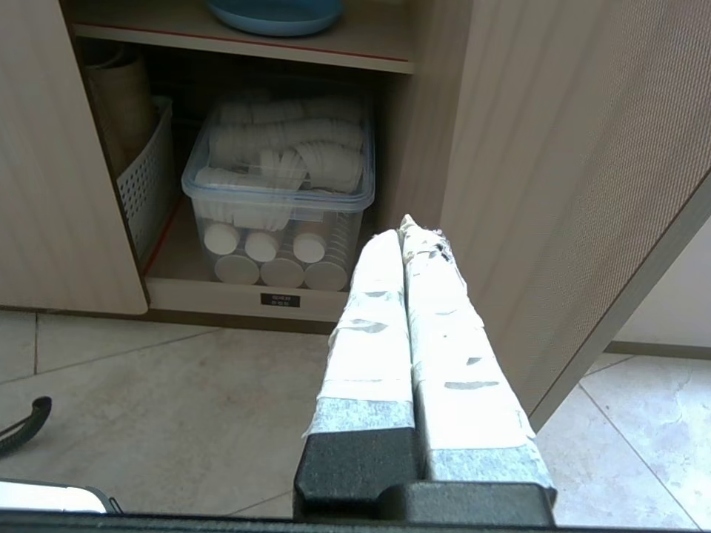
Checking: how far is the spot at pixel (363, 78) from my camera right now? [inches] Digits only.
40.3
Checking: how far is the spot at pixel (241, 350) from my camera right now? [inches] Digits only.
34.4
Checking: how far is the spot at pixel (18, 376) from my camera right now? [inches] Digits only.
31.4
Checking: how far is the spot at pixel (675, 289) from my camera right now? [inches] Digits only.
32.1
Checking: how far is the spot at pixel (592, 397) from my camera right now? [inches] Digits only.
34.4
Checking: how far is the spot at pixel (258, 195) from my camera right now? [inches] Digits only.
28.5
